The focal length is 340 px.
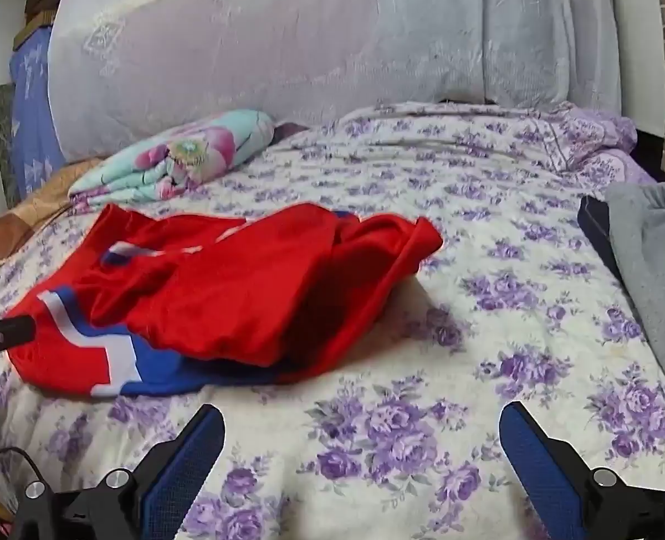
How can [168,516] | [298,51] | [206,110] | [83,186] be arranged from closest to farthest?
[168,516], [83,186], [298,51], [206,110]

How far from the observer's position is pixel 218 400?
0.617 feet

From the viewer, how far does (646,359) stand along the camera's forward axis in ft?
0.54

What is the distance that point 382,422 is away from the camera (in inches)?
6.46

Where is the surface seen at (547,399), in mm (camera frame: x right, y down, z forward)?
(127, 74, 163)

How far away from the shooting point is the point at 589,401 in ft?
0.50

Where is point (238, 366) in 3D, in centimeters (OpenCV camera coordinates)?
(-6.2, 6.1, 21.1)

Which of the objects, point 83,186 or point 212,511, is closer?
point 212,511

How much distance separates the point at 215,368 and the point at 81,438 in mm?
114

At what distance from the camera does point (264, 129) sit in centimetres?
88.5

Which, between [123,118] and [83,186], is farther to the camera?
[123,118]

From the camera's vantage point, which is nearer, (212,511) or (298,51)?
(212,511)

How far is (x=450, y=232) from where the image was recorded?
14.92 inches

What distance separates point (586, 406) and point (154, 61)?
1.27 metres

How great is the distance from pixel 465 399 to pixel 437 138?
2.267 ft

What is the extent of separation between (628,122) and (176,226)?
1.05 m

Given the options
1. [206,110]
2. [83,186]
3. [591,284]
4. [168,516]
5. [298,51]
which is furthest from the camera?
[206,110]

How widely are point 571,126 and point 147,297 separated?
35.69 inches

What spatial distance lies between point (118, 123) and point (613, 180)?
1.48 meters

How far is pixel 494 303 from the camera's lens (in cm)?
25.2

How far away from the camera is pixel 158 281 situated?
0.30 meters

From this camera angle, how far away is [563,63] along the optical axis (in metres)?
0.65

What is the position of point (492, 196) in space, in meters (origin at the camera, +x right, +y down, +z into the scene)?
(0.246, -0.120, 0.486)
